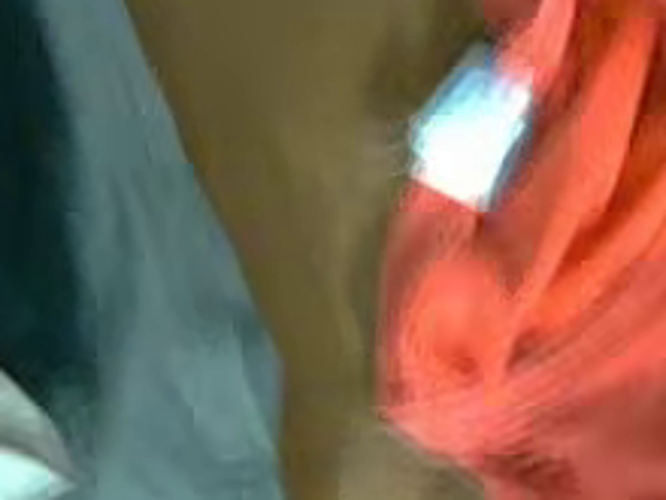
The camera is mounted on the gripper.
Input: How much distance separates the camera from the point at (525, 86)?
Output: 284 millimetres, roughly.
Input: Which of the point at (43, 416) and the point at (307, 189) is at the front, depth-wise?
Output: Pretty sure it's the point at (43, 416).
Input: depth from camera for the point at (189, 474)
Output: It's about 292 millimetres away.
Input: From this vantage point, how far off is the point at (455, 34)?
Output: About 314 millimetres from the camera.
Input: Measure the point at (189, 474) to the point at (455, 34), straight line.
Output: Estimated: 157 millimetres.
